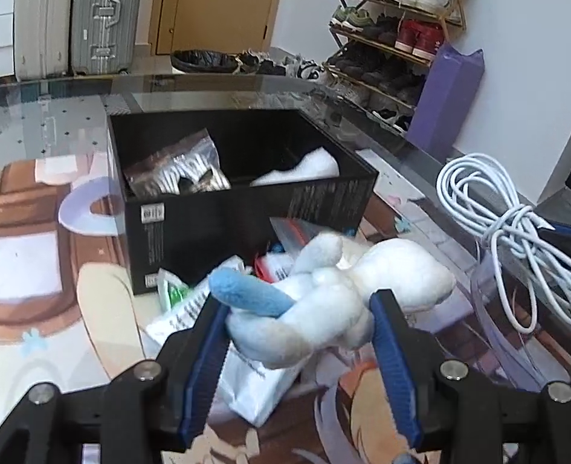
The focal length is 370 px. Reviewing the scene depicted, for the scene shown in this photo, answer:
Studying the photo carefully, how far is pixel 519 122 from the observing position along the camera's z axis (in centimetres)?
132.8

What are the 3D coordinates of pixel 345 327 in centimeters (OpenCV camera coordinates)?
(1.7, 2.7, 10.1)

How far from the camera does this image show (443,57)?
1268 millimetres

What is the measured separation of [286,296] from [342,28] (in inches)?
73.56

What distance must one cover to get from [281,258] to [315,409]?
10.0cm

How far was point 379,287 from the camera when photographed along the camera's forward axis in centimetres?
12.6

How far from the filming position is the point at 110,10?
1396mm

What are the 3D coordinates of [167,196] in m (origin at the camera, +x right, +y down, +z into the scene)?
(-0.062, -0.018, 0.187)

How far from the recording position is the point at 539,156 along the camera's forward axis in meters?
1.30

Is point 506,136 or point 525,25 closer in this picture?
point 525,25

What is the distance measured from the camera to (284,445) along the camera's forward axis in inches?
6.59

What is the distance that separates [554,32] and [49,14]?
223.5 centimetres

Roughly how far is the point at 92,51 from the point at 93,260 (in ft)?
5.74

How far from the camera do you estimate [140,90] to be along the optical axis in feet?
1.78

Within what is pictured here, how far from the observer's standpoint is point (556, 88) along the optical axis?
3.748 ft

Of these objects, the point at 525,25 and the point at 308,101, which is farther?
the point at 525,25

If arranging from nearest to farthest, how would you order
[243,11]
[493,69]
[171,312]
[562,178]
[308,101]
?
[171,312] < [308,101] < [493,69] < [562,178] < [243,11]

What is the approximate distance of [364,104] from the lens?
6.186ft

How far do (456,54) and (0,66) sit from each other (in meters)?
2.07

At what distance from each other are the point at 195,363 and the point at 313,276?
4.5 centimetres

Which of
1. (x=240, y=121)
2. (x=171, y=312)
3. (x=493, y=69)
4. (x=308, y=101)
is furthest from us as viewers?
(x=493, y=69)

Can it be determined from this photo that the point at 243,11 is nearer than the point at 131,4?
No

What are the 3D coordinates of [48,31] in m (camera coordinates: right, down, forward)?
(-1.144, -0.916, 1.300)
